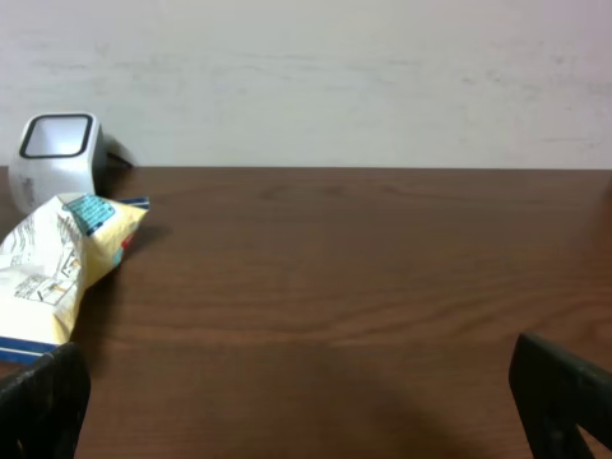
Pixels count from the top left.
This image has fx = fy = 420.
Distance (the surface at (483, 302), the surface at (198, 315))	0.25 m
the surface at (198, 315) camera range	0.34 m
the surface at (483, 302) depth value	0.37 m
